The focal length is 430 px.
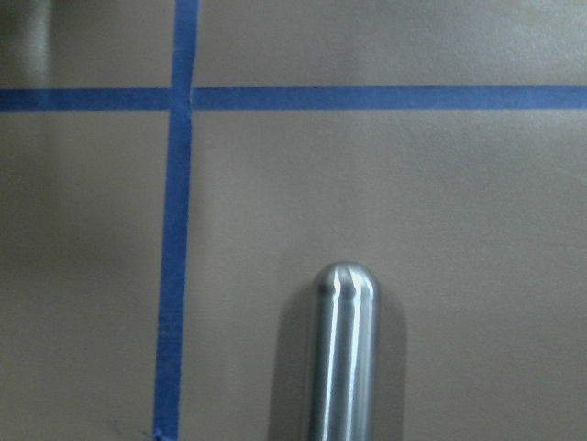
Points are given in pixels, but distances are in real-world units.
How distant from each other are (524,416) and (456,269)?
0.189 ft

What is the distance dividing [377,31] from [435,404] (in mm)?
146

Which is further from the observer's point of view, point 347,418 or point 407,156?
point 407,156

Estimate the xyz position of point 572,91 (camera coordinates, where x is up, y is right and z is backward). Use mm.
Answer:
(52, 110, -167)

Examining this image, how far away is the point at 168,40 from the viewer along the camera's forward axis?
0.18 meters

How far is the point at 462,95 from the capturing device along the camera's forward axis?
0.17m

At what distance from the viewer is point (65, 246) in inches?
6.59

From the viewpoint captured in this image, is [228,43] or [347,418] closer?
[347,418]

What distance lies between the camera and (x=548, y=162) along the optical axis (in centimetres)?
16.4

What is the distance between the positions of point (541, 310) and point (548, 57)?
9.9 cm

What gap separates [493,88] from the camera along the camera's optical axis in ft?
0.55

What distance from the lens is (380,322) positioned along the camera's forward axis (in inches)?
6.30

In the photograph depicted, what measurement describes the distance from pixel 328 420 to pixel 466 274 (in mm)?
73

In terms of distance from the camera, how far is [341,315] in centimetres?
14.5

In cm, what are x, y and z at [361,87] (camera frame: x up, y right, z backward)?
(5.4, 2.7, -17.1)

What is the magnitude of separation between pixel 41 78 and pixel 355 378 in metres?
0.17

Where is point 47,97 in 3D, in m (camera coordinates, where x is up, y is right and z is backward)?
(0.051, -0.101, -0.175)

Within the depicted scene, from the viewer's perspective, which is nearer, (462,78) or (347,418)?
(347,418)

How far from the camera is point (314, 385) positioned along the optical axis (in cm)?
14.8

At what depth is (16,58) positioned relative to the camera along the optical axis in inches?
6.98

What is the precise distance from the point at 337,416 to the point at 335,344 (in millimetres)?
23
